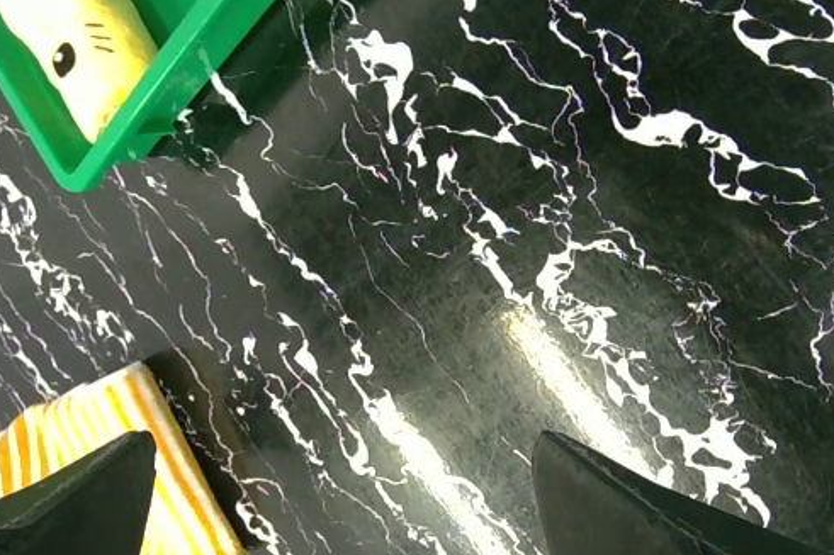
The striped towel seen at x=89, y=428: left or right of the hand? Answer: Left
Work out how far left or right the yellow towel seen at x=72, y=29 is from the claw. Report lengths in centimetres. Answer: Left: 15 centimeters
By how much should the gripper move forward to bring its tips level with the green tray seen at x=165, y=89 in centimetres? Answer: 26 centimeters
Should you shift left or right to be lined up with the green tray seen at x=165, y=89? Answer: Left
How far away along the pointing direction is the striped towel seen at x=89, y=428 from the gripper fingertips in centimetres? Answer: 21 centimeters
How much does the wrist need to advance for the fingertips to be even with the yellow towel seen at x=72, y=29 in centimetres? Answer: 30 centimeters
